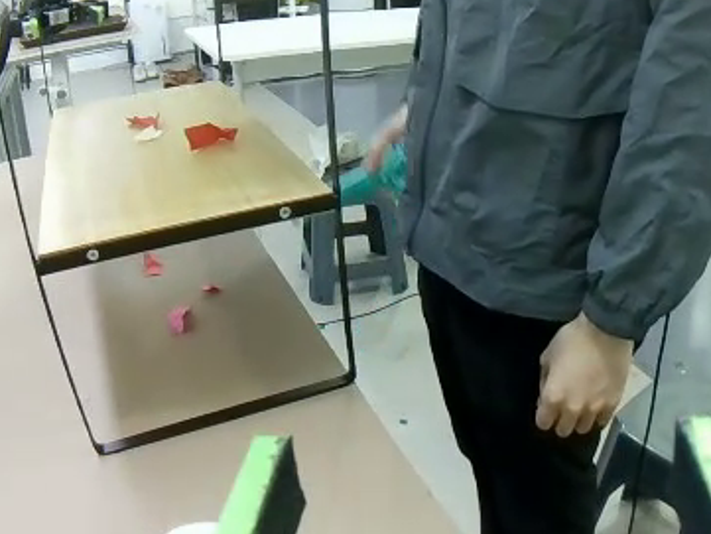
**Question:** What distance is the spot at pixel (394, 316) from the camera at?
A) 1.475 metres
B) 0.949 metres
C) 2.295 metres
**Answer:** C

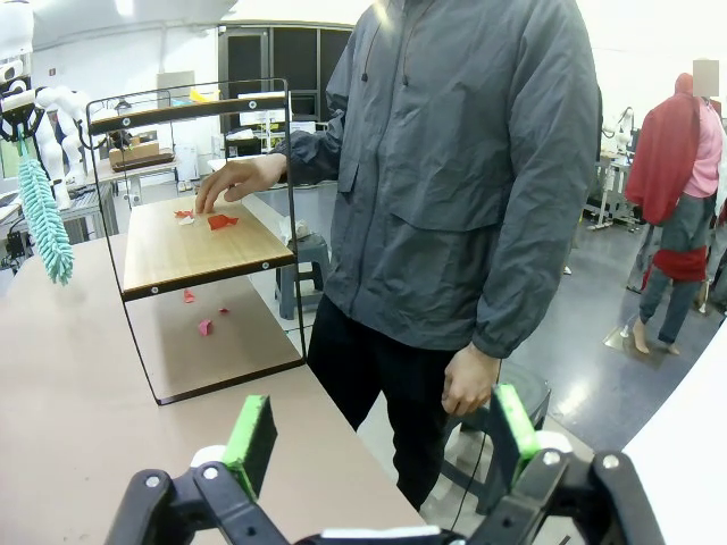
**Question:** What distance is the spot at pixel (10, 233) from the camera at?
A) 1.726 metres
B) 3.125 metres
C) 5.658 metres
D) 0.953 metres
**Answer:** A

